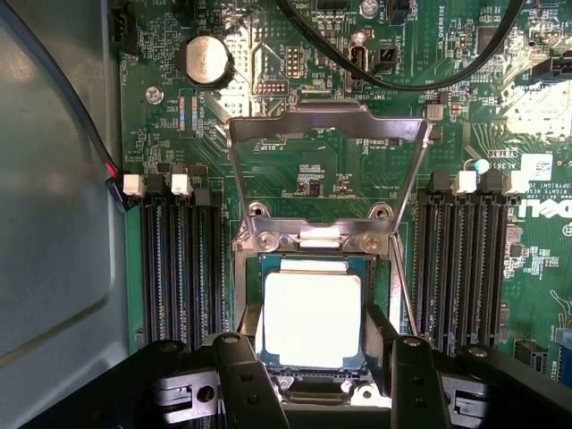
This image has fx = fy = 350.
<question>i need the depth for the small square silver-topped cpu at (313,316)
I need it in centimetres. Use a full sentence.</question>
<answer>The small square silver-topped cpu at (313,316) sits 14.6 centimetres from the camera.</answer>
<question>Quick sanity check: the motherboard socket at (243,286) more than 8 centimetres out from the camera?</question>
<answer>Yes.</answer>
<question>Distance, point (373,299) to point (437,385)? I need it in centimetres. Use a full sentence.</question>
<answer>A straight line from point (373,299) to point (437,385) would be 7.7 centimetres long.</answer>
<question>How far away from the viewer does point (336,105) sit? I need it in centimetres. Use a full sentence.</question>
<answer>Seen from the camera, point (336,105) lies at a depth of 10.0 centimetres.</answer>
